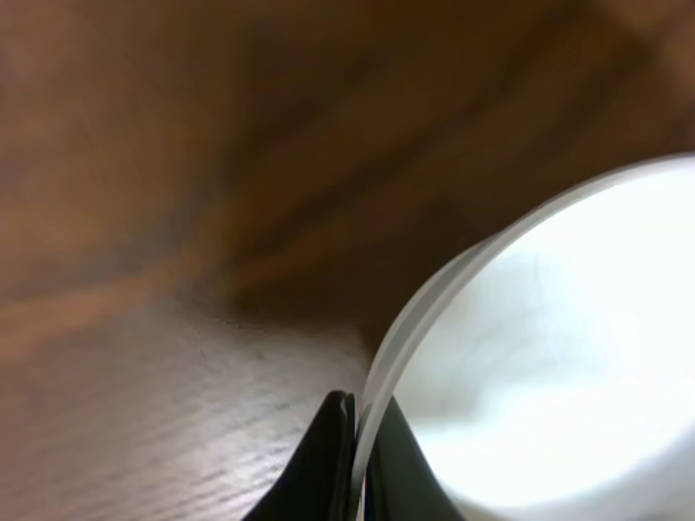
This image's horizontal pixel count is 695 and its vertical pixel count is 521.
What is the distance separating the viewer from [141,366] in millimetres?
134

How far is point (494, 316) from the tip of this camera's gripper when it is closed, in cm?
4.2

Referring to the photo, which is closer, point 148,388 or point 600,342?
point 600,342

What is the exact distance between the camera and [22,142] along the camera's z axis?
0.126 m

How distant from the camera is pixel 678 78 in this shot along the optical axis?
134mm

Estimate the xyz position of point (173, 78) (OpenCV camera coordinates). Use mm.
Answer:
(-47, -49, 127)

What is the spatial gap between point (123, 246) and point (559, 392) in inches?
4.75

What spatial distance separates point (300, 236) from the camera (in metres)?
0.132

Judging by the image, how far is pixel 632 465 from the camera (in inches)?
4.65

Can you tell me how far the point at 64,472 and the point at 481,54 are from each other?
169 millimetres

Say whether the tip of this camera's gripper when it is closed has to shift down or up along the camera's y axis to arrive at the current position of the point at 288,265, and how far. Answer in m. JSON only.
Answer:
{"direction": "up", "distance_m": 0.033}

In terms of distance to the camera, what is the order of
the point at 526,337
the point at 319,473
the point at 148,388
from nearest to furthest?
the point at 319,473
the point at 526,337
the point at 148,388

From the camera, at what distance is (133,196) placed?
129 mm

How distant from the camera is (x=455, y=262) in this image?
0.441ft

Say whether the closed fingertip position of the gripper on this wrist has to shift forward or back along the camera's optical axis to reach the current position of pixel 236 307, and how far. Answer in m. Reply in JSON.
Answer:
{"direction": "forward", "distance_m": 0.039}

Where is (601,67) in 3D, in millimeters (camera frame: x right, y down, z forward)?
(73, -55, 132)

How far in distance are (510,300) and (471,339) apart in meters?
0.013

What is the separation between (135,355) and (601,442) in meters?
0.127

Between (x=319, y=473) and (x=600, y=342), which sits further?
(x=600, y=342)

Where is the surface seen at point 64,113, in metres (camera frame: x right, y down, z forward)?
(-0.076, -0.039, 0.126)

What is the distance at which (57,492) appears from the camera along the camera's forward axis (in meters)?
0.136

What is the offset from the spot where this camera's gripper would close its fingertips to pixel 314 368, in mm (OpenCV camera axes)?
(-11, -3, 42)

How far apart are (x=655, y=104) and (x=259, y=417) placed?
0.147 meters

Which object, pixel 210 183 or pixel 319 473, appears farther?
pixel 210 183

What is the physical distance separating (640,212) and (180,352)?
12.4 centimetres

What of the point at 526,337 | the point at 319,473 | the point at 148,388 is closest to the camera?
the point at 319,473

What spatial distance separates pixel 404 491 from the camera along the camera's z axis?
62 millimetres
